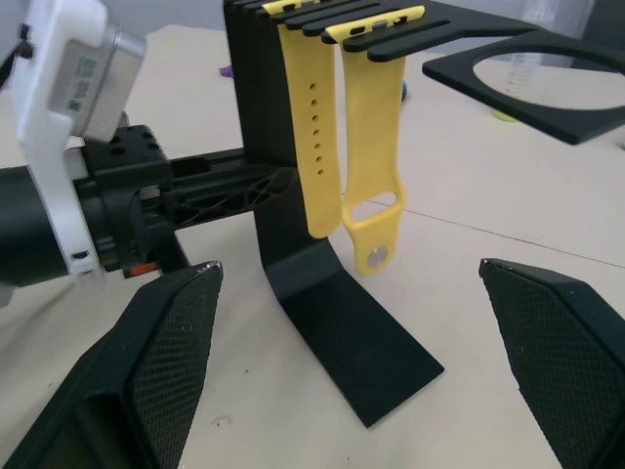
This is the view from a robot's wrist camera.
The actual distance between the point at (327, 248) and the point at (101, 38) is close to 184 millimeters.
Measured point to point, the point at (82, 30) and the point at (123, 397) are 104 millimeters apart.
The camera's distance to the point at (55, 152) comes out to 125 millimeters.
